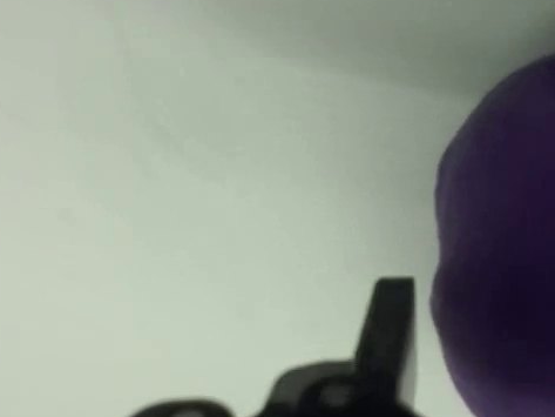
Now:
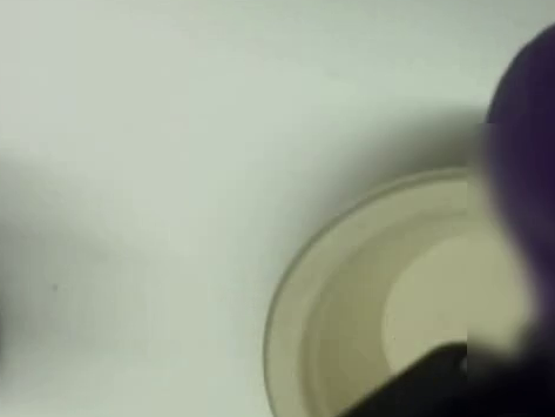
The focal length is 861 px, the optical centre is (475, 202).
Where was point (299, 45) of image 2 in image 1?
out of view
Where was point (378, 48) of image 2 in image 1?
out of view
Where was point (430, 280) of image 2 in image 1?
out of view
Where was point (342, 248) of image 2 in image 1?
out of view
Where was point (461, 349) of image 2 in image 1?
on the gripper
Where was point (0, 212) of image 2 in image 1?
out of view
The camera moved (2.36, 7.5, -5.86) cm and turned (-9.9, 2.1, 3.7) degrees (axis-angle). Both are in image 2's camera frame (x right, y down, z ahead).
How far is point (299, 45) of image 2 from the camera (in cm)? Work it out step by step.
In image 1: out of view, so can't triangulate
Depth ~ 29.5 cm
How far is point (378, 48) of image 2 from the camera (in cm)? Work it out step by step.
In image 1: out of view, so can't triangulate
Depth ~ 29.2 cm
